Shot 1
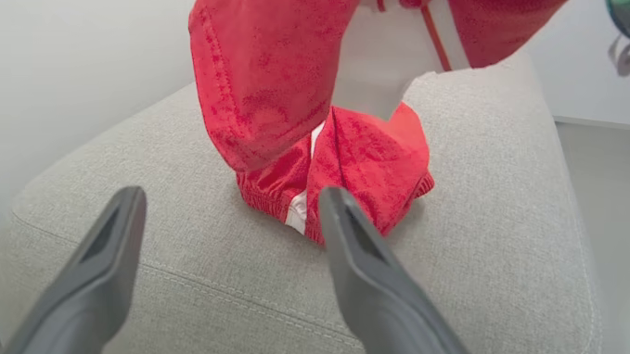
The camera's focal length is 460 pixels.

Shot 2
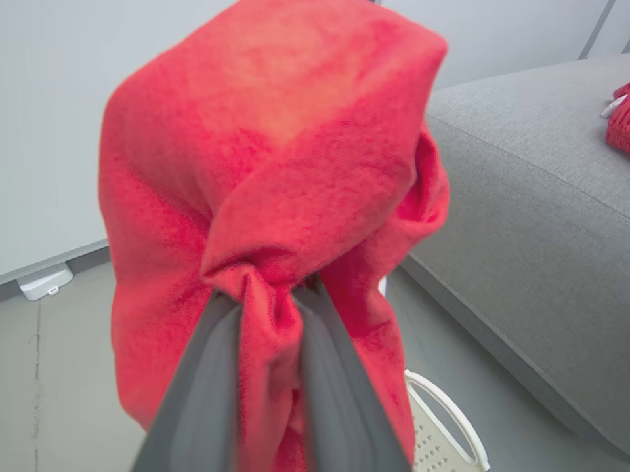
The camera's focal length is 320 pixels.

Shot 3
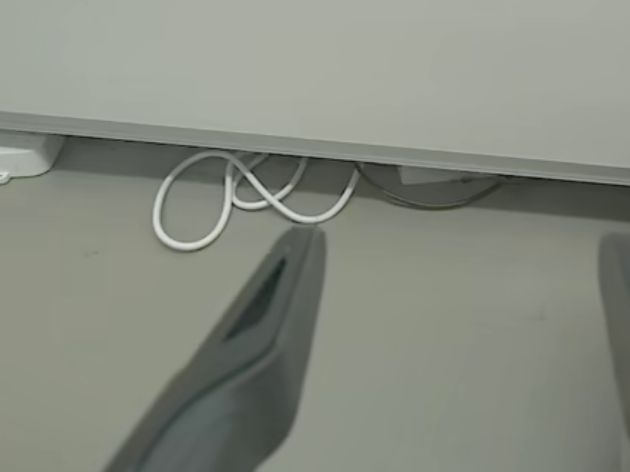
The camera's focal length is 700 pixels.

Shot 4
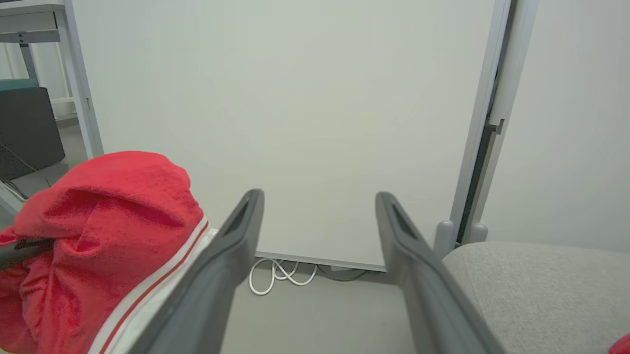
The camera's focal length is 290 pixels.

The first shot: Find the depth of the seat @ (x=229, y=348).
12.6 inches
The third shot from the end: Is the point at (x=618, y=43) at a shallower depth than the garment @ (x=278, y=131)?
no
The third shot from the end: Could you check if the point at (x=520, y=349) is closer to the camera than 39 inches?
yes
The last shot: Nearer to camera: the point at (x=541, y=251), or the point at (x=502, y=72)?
the point at (x=541, y=251)
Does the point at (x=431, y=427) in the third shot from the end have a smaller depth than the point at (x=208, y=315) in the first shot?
no
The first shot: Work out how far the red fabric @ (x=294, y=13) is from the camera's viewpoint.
7.4 inches
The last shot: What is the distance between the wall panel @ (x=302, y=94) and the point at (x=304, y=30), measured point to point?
5.3 inches
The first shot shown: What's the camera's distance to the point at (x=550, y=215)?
16.2 inches
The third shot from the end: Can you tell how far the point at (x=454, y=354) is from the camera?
23.0 inches
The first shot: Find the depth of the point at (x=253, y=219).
14.4 inches
